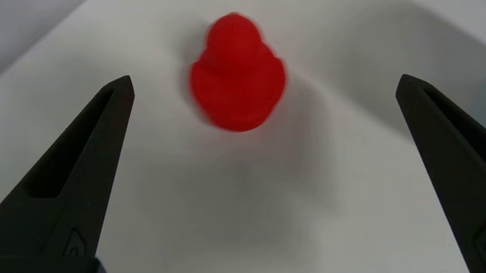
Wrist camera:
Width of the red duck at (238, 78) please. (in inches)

1.8 in.

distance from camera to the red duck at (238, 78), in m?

0.165 m.

